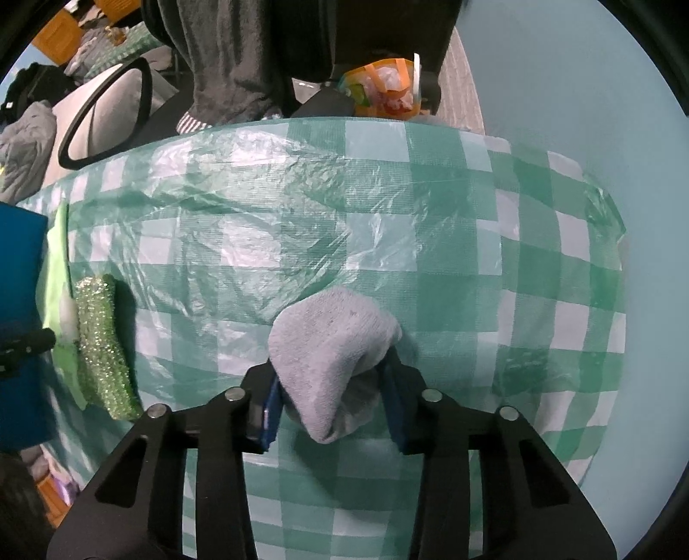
**Is the spot at pixel (245, 348) or is the orange bag at pixel (388, 91) the farther one from the camera? It may not be in the frame, in which case answer "N/A".**
the orange bag at pixel (388, 91)

**Which is the more faraway one, the grey fluffy cloth at pixel (332, 345) or the spot at pixel (380, 74)? It may not be in the frame, in which case answer "N/A".**
the spot at pixel (380, 74)

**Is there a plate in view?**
no

